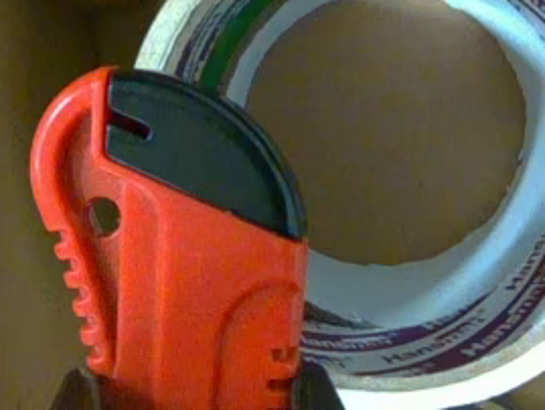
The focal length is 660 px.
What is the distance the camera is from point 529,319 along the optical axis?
0.126 metres

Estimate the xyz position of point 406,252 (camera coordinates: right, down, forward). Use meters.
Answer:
(0.037, 0.013, 0.194)

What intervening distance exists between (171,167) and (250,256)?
0.044ft

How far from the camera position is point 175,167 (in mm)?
74

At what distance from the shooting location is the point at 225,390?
0.077m

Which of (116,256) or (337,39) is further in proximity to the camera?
(337,39)

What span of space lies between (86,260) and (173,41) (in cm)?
5.0

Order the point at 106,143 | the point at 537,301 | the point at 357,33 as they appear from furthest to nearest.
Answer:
the point at 357,33 → the point at 537,301 → the point at 106,143

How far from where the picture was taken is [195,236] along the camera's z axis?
0.075 metres

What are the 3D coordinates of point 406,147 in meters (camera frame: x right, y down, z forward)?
(0.037, -0.016, 0.189)

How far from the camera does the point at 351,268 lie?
19.3 centimetres

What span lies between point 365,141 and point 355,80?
0.017 meters

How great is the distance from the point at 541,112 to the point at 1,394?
5.39 inches

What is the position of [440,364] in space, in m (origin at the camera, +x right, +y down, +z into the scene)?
(0.030, 0.029, 0.128)

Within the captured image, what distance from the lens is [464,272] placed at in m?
0.170

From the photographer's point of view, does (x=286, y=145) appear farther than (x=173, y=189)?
Yes

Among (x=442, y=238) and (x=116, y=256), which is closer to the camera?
(x=116, y=256)

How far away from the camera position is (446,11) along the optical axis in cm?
18.3

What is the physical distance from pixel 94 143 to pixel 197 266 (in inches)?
0.73

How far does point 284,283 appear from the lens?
0.251 ft

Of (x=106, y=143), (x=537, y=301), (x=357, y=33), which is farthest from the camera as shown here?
(x=357, y=33)

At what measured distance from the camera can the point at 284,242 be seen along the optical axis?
7.6cm
